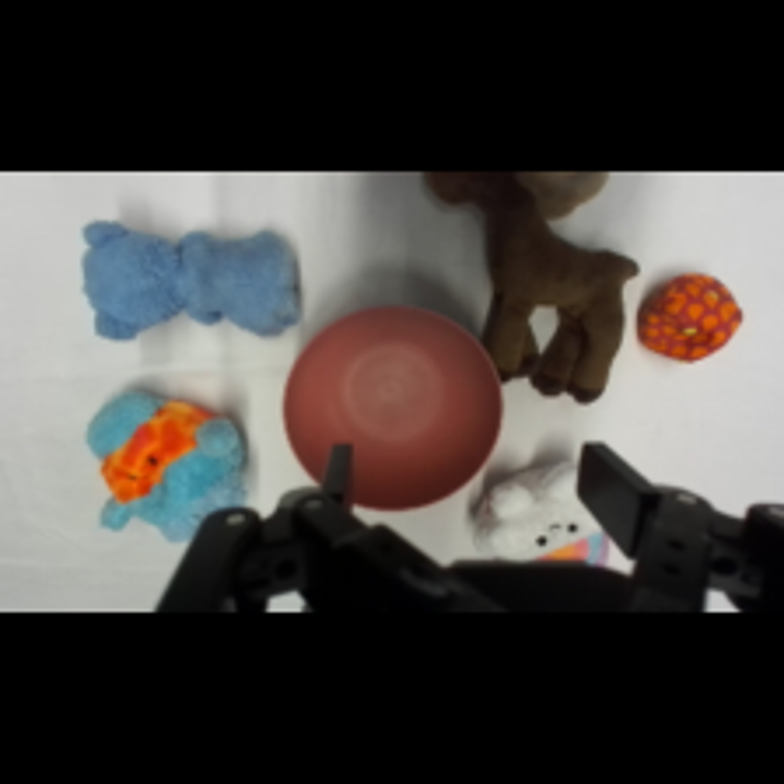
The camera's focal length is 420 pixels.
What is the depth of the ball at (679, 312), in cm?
32.3
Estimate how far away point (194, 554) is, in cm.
8.9
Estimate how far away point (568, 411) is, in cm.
40.1
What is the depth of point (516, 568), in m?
0.084
